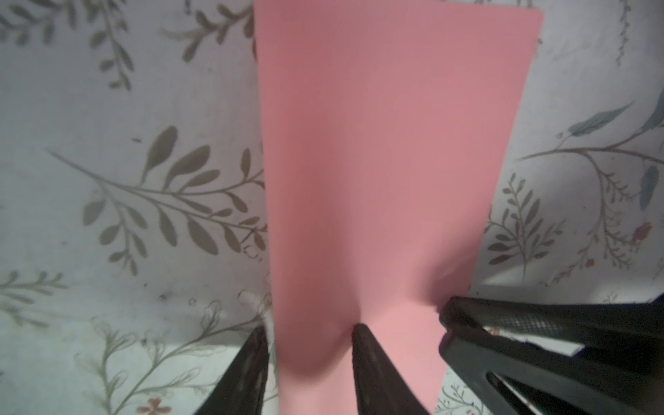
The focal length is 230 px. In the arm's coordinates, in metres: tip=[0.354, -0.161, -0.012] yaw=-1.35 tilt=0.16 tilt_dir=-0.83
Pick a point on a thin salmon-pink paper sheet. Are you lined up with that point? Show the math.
Thin salmon-pink paper sheet: at (365, 213)
Spot straight below the gripper: (309, 334)
Error right in the image ≈ 0.020 m
Error up in the image ≈ 0.050 m
Image right, in the arm's axes = (cos(yaw), sin(yaw)) = (cos(-1.35), sin(-1.35)) = (0.219, -0.976)
Image up, in the arm's axes = (-sin(yaw), cos(yaw)) = (0.976, 0.219)
Move = error right * image right + error up * image up = 0.020 * (0.219, -0.976) + 0.050 * (0.976, 0.219) = (0.053, -0.009) m
Target = tip + move = (0.354, -0.161) + (0.053, -0.009) = (0.407, -0.170) m
Distance to move = sqrt(0.053^2 + (-0.009)^2) = 0.054 m
Lined up (within 0.02 m)? 0.054 >= 0.02, so no
